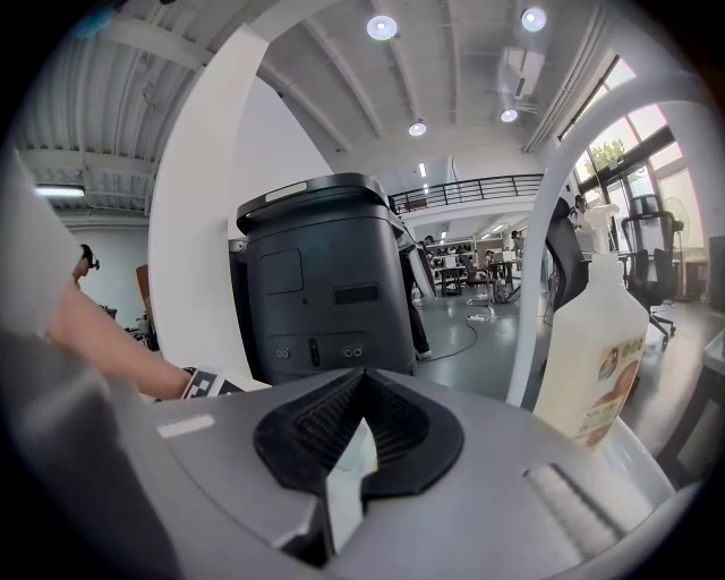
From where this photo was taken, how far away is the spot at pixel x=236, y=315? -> 0.47 meters.
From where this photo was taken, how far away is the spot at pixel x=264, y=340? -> 0.51 meters.
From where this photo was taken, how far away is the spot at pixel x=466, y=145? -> 4.03 meters.
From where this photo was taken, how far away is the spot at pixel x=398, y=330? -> 0.48 meters.
